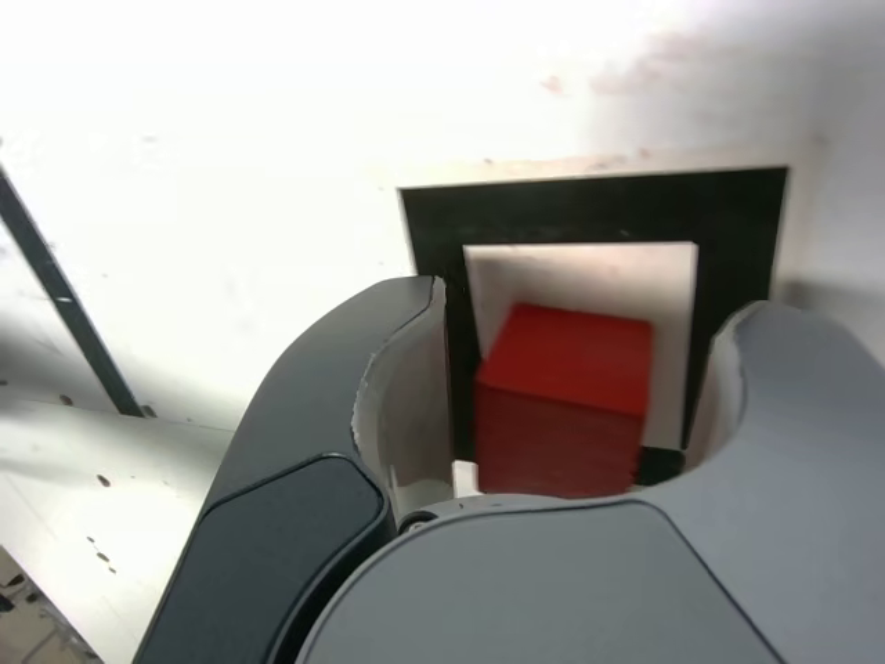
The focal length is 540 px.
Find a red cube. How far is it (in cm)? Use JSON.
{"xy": [560, 397], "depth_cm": 13.1}
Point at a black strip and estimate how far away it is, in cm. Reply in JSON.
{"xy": [85, 335], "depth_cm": 25.5}
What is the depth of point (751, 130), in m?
0.119
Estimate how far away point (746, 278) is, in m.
0.136
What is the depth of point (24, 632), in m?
2.712
